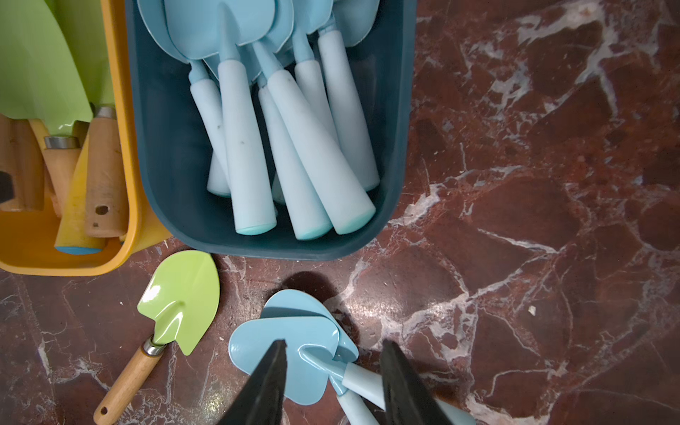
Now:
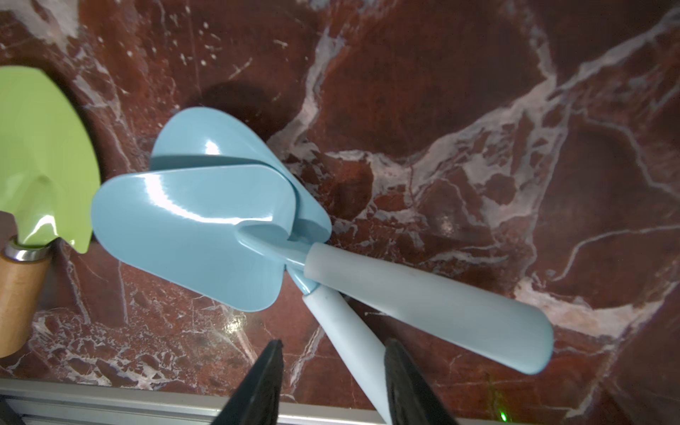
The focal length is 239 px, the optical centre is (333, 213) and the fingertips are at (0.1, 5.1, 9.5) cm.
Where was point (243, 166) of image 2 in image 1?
[311, 317]
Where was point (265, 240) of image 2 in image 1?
[318, 358]
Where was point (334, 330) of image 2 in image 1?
[356, 421]
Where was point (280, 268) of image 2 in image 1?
[326, 377]
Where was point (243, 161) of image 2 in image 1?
[311, 314]
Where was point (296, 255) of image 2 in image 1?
[339, 371]
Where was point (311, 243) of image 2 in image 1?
[346, 362]
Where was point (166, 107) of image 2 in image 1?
[271, 277]
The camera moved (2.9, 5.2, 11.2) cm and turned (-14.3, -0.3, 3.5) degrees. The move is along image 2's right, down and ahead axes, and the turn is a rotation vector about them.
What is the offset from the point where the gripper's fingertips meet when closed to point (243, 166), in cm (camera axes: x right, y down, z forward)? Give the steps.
Match in image 1: (311, 317)
Lens distortion: small, but non-square pixels can throw off triangulation
Depth ≈ 10.8 cm
Right of the camera = (x - centre x) × depth / focal length = (243 - 333) × 10.8 / 239 = -4.1 cm
Down from the camera = (y - centre y) × depth / focal length = (166 - 213) × 10.8 / 239 = -2.1 cm
From the fingertips = (right, down, depth) - fingertips = (-4.1, -2.1, 10.8) - (0.1, 5.1, 9.5) = (-4.2, -7.2, 1.3) cm
If I closed now, would that point be between the fingertips? no
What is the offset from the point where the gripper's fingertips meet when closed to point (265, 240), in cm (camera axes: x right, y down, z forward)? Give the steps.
Match in image 1: (318, 358)
Lens distortion: small
Without the rotation = (318, 358) rotated by (14.3, 0.3, -3.5) degrees = (327, 286)
Parallax in x = 327 - 265 = 62 px
Pixels from centre = 327 - 333 = -6 px
Depth = (focal length × move right - pixels from centre × move ahead) / parallax = (239 × 2.9 - (-6) × 11.2) / 62 = (693.1 - (-67.2)) / 62 = 760.3 / 62 = 12.3 cm
Right of the camera = (x - centre x) × depth / focal length = (265 - 333) × 12.3 / 239 = -3.5 cm
Down from the camera = (y - centre y) × depth / focal length = (240 - 213) × 12.3 / 239 = 1.4 cm
From the fingertips = (right, down, depth) - fingertips = (-3.5, 1.4, 12.3) - (0.1, 5.1, 9.5) = (-3.6, -3.7, 2.8) cm
If I closed now, would that point be between the fingertips? no
